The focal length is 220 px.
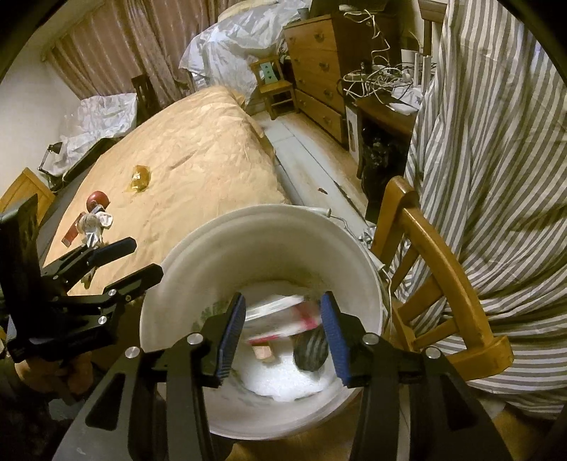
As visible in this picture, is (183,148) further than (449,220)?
Yes

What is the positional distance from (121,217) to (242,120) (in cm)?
42.4

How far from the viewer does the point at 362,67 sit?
29.52 inches

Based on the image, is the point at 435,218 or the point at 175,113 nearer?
the point at 435,218

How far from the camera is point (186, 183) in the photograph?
40.0 centimetres

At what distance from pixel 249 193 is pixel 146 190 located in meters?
0.311

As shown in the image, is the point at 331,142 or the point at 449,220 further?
the point at 331,142

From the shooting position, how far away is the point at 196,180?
395 millimetres

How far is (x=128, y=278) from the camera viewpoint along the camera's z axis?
0.164m

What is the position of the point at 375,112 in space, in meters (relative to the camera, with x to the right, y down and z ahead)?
(0.359, -0.493, 0.680)

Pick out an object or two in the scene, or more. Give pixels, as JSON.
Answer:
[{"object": "striped cloth", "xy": [496, 142]}, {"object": "wooden chair", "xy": [432, 255]}, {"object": "plaid cloth wad", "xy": [312, 351]}]

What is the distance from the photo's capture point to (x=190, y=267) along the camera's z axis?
27.3 centimetres

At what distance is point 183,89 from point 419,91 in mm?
2463

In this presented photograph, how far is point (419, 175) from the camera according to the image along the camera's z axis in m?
0.543

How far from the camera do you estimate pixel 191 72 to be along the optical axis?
158.9cm

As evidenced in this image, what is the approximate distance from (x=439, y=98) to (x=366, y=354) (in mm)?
607

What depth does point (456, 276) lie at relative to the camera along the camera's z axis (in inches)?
6.58

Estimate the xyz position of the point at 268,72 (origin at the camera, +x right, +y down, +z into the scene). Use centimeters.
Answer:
(-12.2, -153.7, 155.2)
